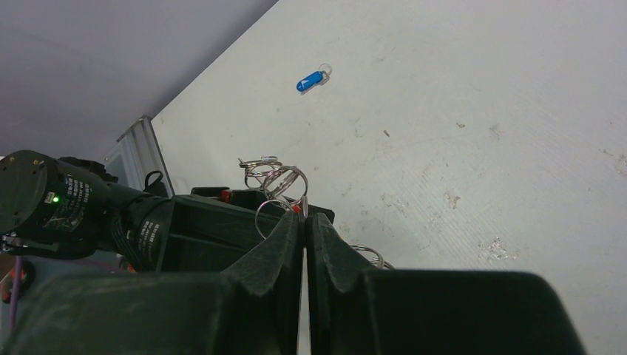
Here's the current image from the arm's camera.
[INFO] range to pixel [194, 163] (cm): 58
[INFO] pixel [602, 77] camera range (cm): 34
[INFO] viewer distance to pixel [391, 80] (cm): 46
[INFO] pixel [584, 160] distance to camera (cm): 33
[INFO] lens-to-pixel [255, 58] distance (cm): 60
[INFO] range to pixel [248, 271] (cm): 8
